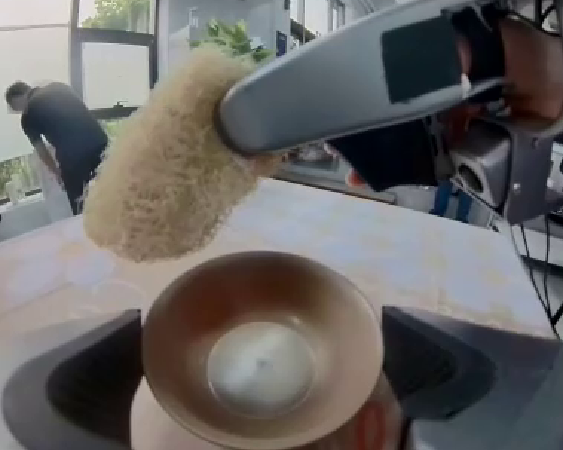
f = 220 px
What's the camera's distance to the spot at <149, 282> in inches? Number only.
Answer: 7.5
How far away from the viewer does the spot at <241, 223> sit in inches? Number only.
Answer: 12.0
Work out how far the spot at <317, 216> is from the camera's viewpoint. I need it in inches. Number only.
Answer: 13.3
Estimate how far from the lens the spot at <181, 8> is. I need it in inches. Number only.
Answer: 66.8
